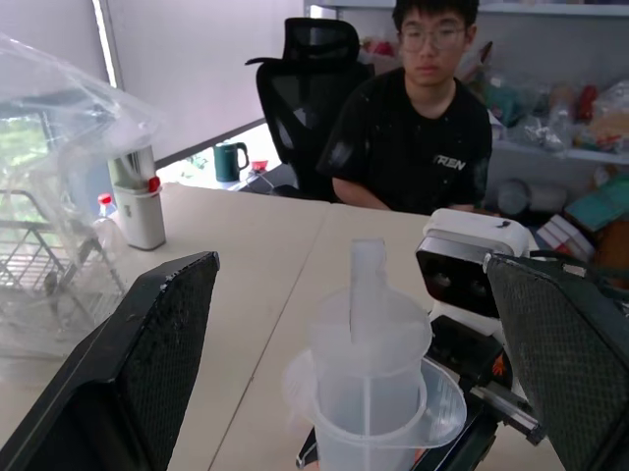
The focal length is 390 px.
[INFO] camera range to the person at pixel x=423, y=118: 39.9 in.
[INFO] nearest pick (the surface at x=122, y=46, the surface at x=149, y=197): The surface at x=149, y=197.
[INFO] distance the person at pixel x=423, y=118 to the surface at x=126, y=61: 31.1 in.
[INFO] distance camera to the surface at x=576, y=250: 57.8 in.
